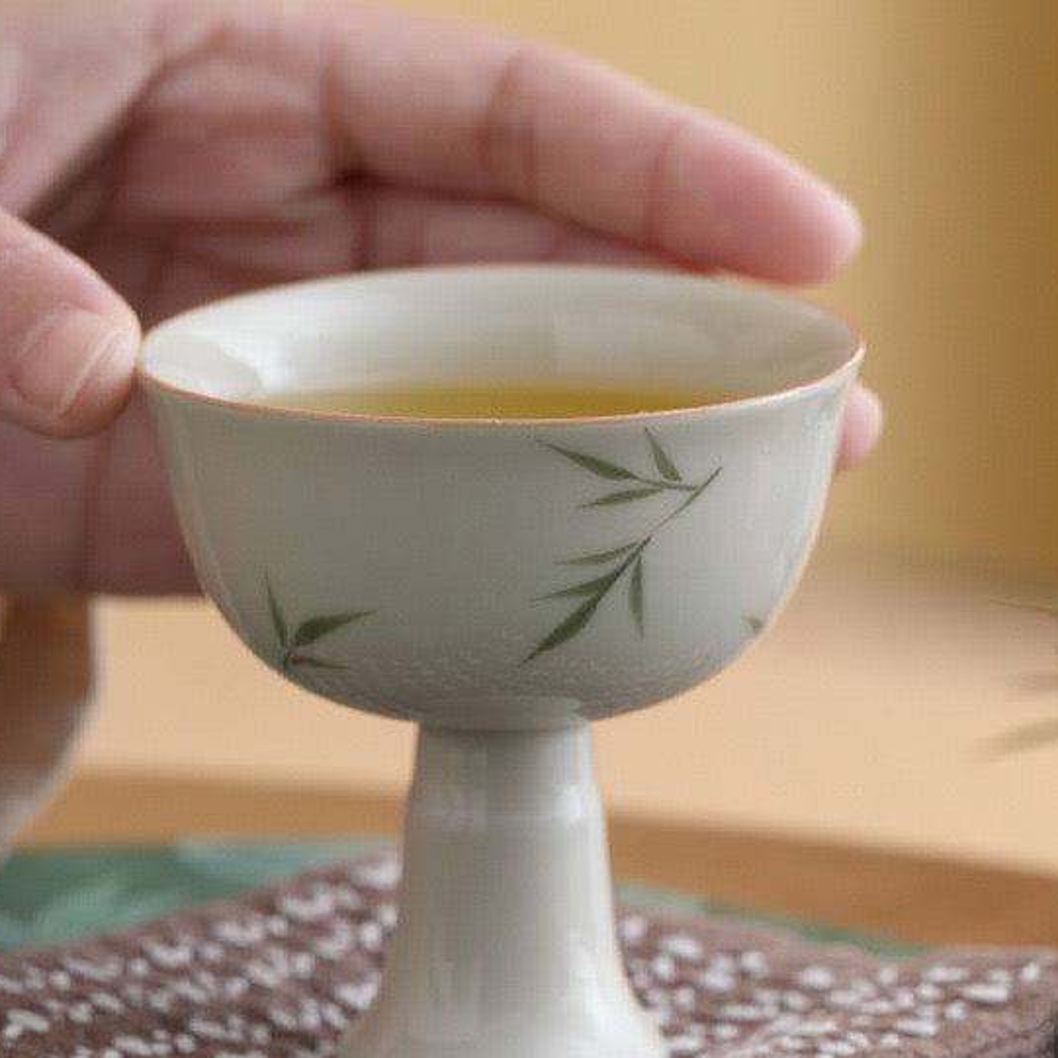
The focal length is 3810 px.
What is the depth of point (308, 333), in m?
0.393
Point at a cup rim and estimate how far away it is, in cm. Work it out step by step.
Pixel: (493, 274)
Opposite edges: (141, 345), (857, 333)
Size in the image = sqrt((857 - 141)^2 + (345 - 333)^2) = 716 px
Physical size ≈ 7.3 cm
Depth = focal length * physical size / size in the image = 3810 * 7.3 / 716 = 38.8 cm
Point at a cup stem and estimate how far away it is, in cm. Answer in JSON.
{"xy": [503, 927], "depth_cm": 38.6}
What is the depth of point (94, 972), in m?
0.411
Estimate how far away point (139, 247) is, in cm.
50.8
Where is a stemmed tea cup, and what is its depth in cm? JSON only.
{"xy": [499, 587], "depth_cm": 35.5}
